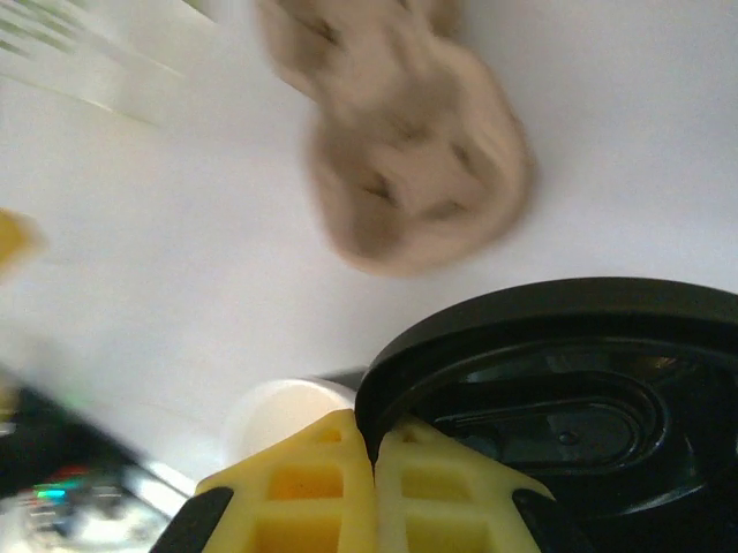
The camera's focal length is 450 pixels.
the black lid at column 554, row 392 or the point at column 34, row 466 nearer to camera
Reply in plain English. Between the point at column 34, row 466 and the black lid at column 554, row 392, the nearer to the camera turns out to be the black lid at column 554, row 392.
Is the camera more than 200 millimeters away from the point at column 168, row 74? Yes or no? Yes
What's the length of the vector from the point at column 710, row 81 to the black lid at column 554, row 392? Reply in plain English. The point at column 710, row 81 and the black lid at column 554, row 392 are 241 millimeters apart.
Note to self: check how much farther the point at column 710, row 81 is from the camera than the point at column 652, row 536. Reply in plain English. From the viewpoint, the point at column 710, row 81 is farther than the point at column 652, row 536 by approximately 142 millimeters.
